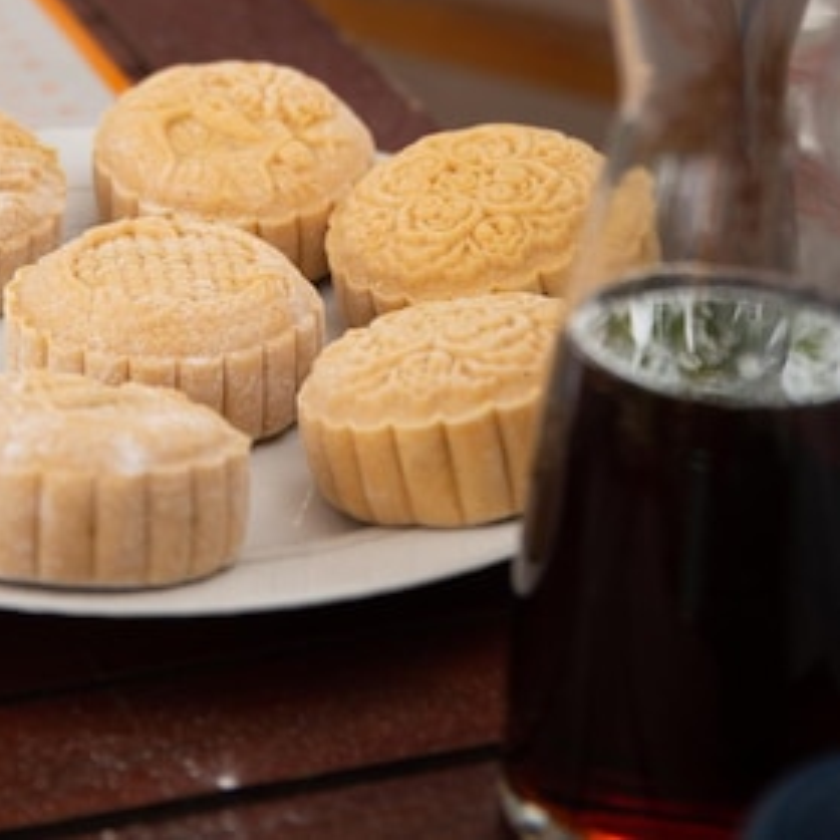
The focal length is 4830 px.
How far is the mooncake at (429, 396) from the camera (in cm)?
93.2
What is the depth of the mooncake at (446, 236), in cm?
100.7
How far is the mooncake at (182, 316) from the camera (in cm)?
97.1
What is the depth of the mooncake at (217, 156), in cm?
105.9
